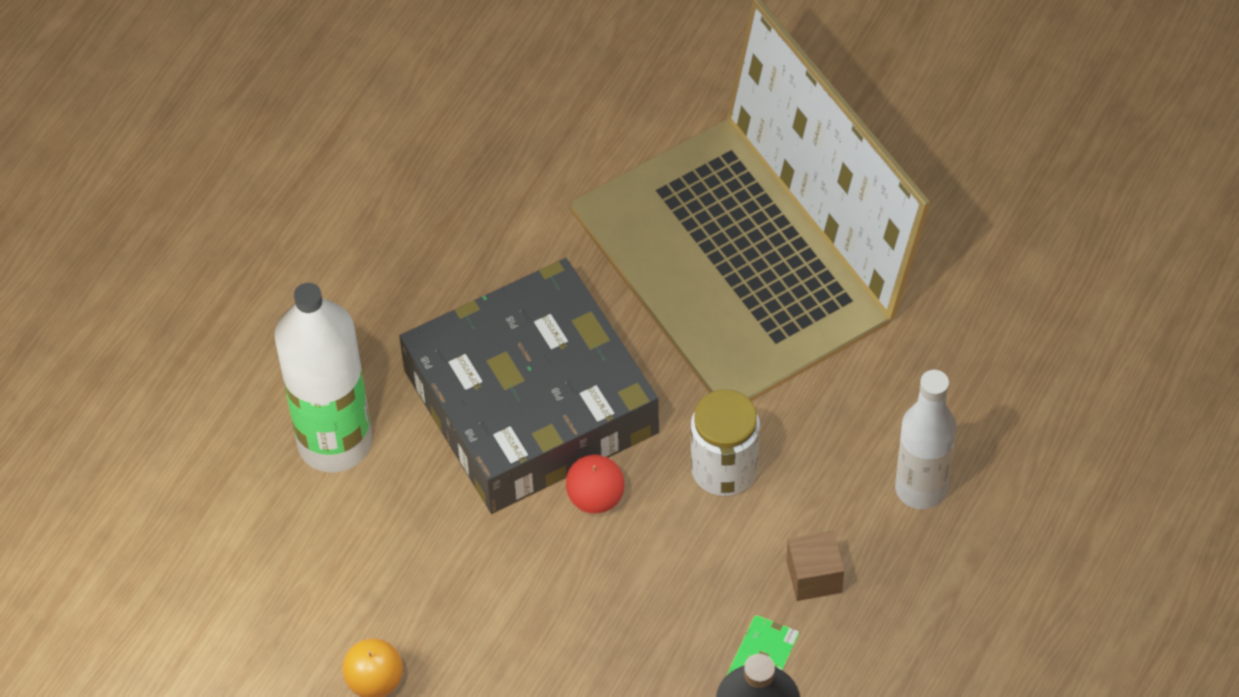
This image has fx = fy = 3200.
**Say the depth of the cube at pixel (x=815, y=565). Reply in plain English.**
The cube at pixel (x=815, y=565) has a depth from the camera of 3.56 m.

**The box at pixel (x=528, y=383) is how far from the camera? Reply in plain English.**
The range from the camera to the box at pixel (x=528, y=383) is 3.66 m.

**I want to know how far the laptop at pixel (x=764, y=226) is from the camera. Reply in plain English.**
The camera depth at the laptop at pixel (x=764, y=226) is 3.85 m.

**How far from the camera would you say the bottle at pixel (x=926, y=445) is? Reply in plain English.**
The estimated depth of the bottle at pixel (x=926, y=445) from the camera is 3.54 m.

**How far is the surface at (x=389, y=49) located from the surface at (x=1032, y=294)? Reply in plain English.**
Between the surface at (x=389, y=49) and the surface at (x=1032, y=294), the distance is 0.87 m.

